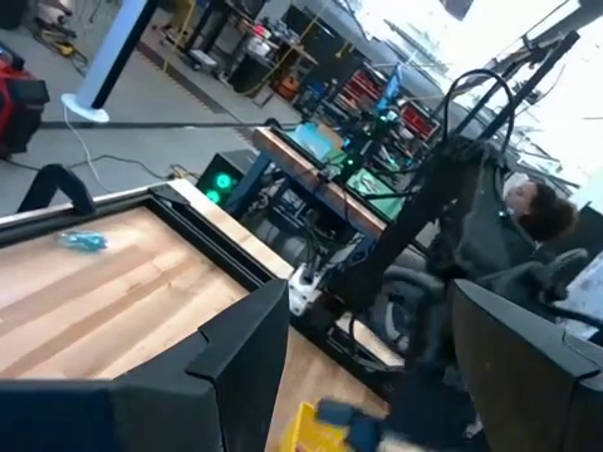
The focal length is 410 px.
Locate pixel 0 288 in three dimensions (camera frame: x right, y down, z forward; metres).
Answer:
(-0.311, 0.065, 0.447)

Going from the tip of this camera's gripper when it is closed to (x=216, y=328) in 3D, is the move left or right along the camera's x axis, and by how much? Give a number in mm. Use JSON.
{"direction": "left", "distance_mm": 35}

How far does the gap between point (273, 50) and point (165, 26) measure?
4.452 ft

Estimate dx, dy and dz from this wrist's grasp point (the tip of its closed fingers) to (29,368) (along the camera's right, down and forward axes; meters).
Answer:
(-0.273, 0.113, 0.291)

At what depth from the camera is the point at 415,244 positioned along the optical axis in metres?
0.626

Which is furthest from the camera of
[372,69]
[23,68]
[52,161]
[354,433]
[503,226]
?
[372,69]

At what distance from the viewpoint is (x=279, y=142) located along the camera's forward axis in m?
1.734

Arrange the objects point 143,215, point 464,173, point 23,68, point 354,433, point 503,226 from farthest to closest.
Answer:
point 23,68 > point 143,215 > point 464,173 > point 503,226 > point 354,433

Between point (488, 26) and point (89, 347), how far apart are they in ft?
15.806

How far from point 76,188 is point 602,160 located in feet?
15.064

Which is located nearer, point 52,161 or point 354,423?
point 354,423

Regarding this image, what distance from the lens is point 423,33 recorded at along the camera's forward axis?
436.3 centimetres

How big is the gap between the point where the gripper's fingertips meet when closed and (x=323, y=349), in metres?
0.630

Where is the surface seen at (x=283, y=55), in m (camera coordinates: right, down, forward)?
(-0.210, -2.047, 4.935)

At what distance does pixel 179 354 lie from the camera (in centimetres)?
6.7

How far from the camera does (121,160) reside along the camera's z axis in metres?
2.615

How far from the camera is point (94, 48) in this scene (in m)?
3.696

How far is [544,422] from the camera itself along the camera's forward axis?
63mm

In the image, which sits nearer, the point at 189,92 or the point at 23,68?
the point at 23,68

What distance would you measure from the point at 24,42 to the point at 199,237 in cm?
327.7

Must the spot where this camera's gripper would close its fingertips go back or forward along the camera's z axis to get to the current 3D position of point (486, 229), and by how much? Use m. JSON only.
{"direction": "forward", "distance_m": 0.297}

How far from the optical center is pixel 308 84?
4919 millimetres

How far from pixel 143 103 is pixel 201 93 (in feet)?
4.562

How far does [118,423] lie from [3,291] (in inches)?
19.77

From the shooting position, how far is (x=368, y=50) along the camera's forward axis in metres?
4.596

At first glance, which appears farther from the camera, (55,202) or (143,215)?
(143,215)

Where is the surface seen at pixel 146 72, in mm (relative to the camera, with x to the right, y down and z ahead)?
(-1558, -1557, 4256)
